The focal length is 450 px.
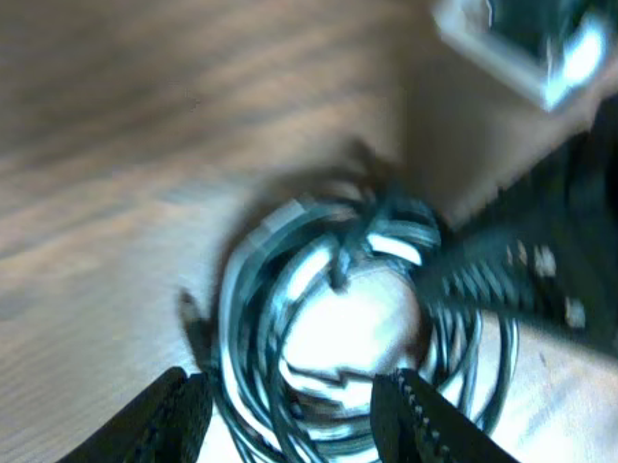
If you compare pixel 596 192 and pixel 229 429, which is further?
pixel 229 429

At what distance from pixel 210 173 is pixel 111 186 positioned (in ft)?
0.128

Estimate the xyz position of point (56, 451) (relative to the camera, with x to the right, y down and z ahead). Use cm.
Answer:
(-10.6, 9.2, 17.9)

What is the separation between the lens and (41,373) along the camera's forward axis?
174mm

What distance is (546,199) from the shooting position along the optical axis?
119 mm

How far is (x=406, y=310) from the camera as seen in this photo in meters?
0.210

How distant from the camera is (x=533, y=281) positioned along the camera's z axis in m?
0.143

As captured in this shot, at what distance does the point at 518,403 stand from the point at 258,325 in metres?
0.148

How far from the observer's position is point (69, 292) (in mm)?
173

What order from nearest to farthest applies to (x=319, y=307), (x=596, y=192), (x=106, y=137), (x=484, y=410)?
(x=596, y=192) → (x=106, y=137) → (x=319, y=307) → (x=484, y=410)

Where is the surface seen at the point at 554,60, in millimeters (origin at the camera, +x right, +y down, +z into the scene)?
(60, -42, 111)

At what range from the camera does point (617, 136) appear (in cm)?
12.1

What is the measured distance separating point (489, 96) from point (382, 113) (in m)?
0.053

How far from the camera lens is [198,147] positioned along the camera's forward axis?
0.179 metres

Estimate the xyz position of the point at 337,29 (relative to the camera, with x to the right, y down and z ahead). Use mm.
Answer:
(12, -84, 187)

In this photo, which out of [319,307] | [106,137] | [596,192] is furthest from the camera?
[319,307]

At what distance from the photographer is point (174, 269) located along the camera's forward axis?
7.18 inches

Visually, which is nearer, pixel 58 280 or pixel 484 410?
pixel 58 280

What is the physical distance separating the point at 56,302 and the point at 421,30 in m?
0.190

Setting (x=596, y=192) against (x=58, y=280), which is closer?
(x=596, y=192)

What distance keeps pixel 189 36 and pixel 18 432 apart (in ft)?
0.572

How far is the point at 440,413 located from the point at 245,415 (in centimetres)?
13.4

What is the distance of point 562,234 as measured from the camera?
0.118m
